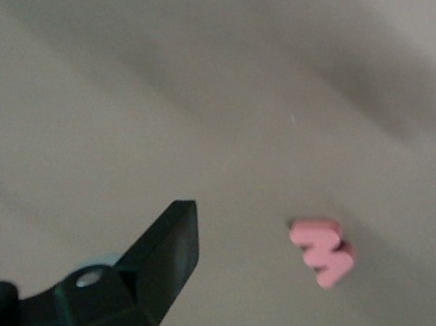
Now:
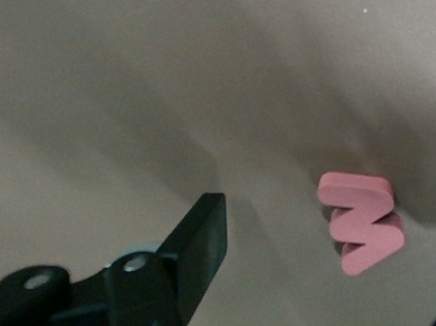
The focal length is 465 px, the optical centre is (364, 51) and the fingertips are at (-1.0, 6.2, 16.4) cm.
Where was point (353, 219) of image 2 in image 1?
[317, 253]
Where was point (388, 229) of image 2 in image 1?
[342, 256]
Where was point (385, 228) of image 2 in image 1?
[339, 255]
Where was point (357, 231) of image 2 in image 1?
[321, 259]
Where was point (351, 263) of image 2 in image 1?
[321, 281]
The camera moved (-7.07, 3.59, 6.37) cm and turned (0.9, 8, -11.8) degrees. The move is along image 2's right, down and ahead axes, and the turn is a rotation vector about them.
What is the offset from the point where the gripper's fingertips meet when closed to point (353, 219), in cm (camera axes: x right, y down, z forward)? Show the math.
Same point in image 1: (317, 253)
Lens distortion: small
Corrected for the turn = (317, 253) rotated by (-0.9, -8, 11.8) degrees = (207, 247)
Disparity in x = 207 - 353 = -146 px
Pixels from centre = 207 - 364 = -157 px
Depth = (focal length * move right - pixels from centre * move ahead) / disparity = (465 * (-7.07) - (-157) * 6.37) / (-146) = (-3287.55 - (-1000.09)) / (-146) = -2287.46 / (-146) = 15.7 cm
Right of the camera = (x - centre x) * depth / focal length = (353 - 364) * 15.7 / 465 = -0.4 cm
Down from the camera = (y - centre y) * depth / focal length = (219 - 51) * 15.7 / 465 = 5.7 cm
Offset = (right, down, depth) - fingertips = (-0.4, 5.7, 15.7) - (-1.0, 6.2, 16.4) = (0.6, -0.5, -0.7) cm
Between the fingers? yes
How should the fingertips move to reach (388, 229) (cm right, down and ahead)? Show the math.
Same point in image 1: (342, 256)
Lens distortion: small
Corrected for the turn = (342, 256) rotated by (-0.9, -8, 11.8) degrees = (232, 254)
Disparity in x = 232 - 388 = -156 px
Pixels from centre = 232 - 364 = -132 px
Depth = (focal length * move right - pixels from centre * move ahead) / disparity = (465 * (-7.07) - (-132) * 6.37) / (-156) = (-3287.55 - (-840.84)) / (-156) = -2446.71 / (-156) = 15.7 cm
Right of the camera = (x - centre x) * depth / focal length = (388 - 364) * 15.7 / 465 = 0.8 cm
Down from the camera = (y - centre y) * depth / focal length = (229 - 51) * 15.7 / 465 = 6.0 cm
Offset = (right, down, depth) - fingertips = (0.8, 6.0, 15.7) - (-1.0, 6.2, 16.4) = (1.8, -0.2, -0.7) cm
Between the fingers? yes
